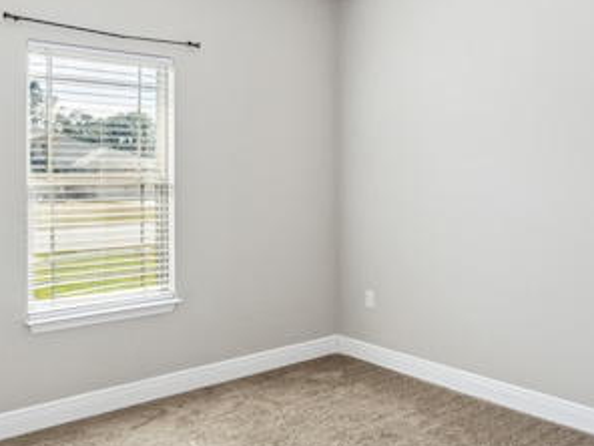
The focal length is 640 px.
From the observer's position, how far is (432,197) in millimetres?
4093

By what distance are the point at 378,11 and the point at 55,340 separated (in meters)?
2.91

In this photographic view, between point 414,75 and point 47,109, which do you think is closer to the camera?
point 47,109

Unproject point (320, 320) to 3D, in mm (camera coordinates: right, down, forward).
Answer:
(165, 685, 4695)

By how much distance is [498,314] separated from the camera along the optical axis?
3.79 metres

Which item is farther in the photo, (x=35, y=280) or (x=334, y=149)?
(x=334, y=149)

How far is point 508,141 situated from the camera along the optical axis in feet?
12.0

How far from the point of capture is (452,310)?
4036 millimetres

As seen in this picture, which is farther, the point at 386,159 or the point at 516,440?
the point at 386,159

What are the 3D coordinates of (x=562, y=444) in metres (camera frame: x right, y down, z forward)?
(1.29, 1.06, 3.26)

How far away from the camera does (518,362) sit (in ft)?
12.1

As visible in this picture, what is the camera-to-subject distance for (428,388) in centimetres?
404

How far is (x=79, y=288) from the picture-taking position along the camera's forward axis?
11.6ft

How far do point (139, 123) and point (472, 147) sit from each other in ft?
6.52

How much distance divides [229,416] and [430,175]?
189 cm

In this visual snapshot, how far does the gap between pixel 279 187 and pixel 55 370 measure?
1797 mm

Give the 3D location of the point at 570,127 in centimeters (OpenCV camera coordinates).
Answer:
(145, -51, 338)

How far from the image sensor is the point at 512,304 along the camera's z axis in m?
3.71

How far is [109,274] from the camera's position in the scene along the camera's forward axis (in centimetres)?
364

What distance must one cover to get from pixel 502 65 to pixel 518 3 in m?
0.35

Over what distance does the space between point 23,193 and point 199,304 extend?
128 centimetres
